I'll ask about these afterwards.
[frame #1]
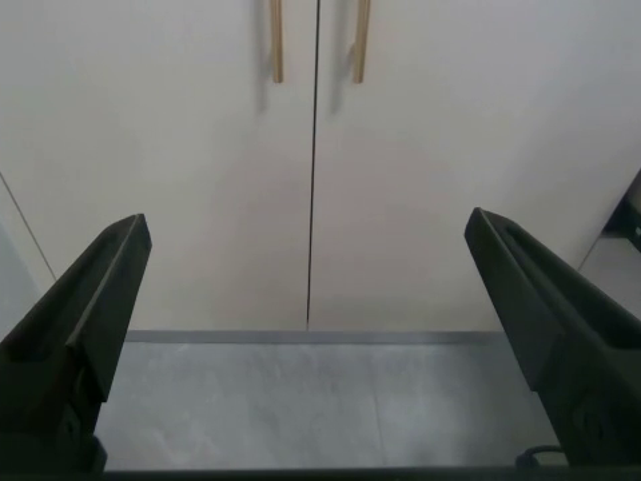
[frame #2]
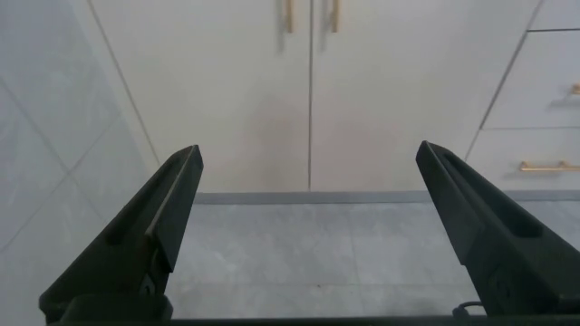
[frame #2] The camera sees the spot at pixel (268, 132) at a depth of 699 millimeters.
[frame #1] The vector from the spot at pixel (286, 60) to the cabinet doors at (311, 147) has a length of 103 millimeters.
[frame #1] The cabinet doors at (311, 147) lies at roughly 507 millimeters from the camera.
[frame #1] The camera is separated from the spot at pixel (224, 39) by 418 millimeters.
